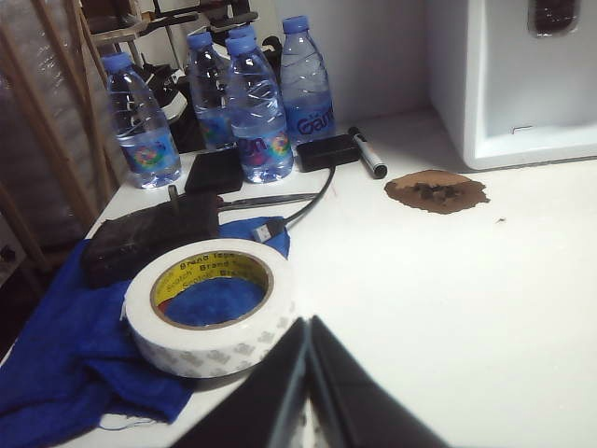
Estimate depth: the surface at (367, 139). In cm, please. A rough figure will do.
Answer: 57
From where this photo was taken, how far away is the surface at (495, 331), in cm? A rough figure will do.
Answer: 28
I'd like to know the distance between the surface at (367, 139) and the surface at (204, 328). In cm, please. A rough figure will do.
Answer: 38
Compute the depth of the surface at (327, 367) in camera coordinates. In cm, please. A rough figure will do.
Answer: 8
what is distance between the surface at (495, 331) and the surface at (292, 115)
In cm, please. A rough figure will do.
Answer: 37
